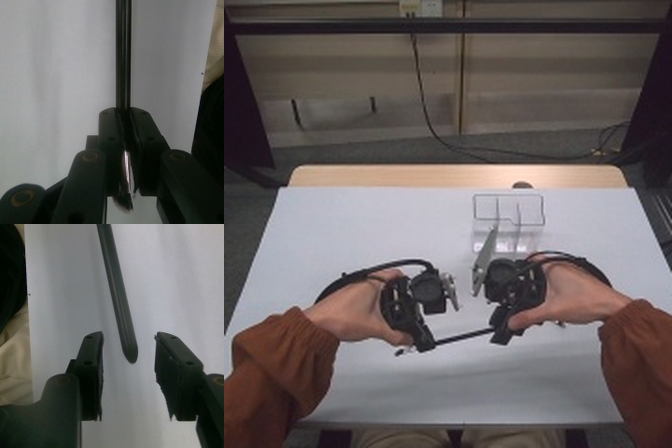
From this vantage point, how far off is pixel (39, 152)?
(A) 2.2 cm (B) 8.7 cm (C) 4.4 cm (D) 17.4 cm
D
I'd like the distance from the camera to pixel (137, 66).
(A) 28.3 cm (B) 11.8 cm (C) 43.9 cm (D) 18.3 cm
D
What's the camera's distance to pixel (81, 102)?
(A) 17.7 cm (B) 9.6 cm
A
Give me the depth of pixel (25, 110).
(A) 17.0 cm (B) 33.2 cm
A
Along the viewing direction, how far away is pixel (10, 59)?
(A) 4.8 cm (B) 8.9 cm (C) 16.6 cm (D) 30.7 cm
C
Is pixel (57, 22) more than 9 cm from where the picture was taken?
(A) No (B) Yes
B
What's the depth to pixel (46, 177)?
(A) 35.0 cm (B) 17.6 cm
B
